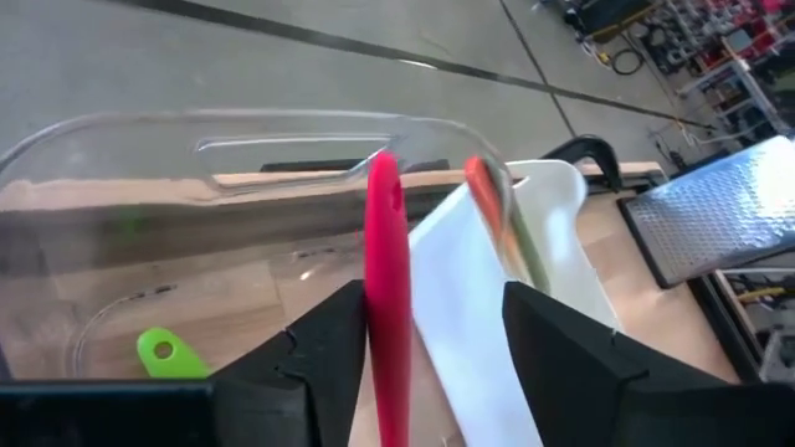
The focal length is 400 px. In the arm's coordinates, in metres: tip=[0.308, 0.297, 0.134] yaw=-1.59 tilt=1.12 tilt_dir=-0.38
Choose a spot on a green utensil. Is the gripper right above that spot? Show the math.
Green utensil: pixel (163, 352)
Going straight down, the gripper lands at: (276, 391)
Gap right in the image ~ -0.051 m
Gap up in the image ~ 0.006 m
Image right, in the arm's axes = (cos(yaw), sin(yaw)) = (cos(-1.59), sin(-1.59)) = (-0.019, -1.000)
Image up, in the arm's axes = (-sin(yaw), cos(yaw)) = (1.000, -0.019)
Move = gap right * image right + gap up * image up = -0.051 * (-0.019, -1.000) + 0.006 * (1.000, -0.019) = (0.007, 0.051) m
New position = tip + move = (0.308, 0.297) + (0.007, 0.051) = (0.315, 0.348) m
Length of the move = sqrt(0.007**2 + 0.051**2) = 0.051 m
Lined up (within 0.02 m)? 0.051 >= 0.02, so no
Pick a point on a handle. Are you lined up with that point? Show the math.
Handle: pixel (386, 273)
Going straight down, the gripper lands at: (276, 391)
Gap right in the image ~ -0.021 m (measured parallel to the ground, though from here the point appears right of the landing spot)
Gap up in the image ~ -0.003 m
Image right, in the arm's axes = (cos(yaw), sin(yaw)) = (cos(-1.59), sin(-1.59)) = (-0.019, -1.000)
Image up, in the arm's axes = (-sin(yaw), cos(yaw)) = (1.000, -0.019)
Move = gap right * image right + gap up * image up = -0.021 * (-0.019, -1.000) + (-0.003) * (1.000, -0.019) = (-0.003, 0.021) m
New position = tip + move = (0.308, 0.297) + (-0.003, 0.021) = (0.305, 0.318) m
Length of the move = sqrt((-0.003)**2 + 0.021**2) = 0.021 m
Lined up (within 0.02 m)? 0.021 >= 0.02, so no
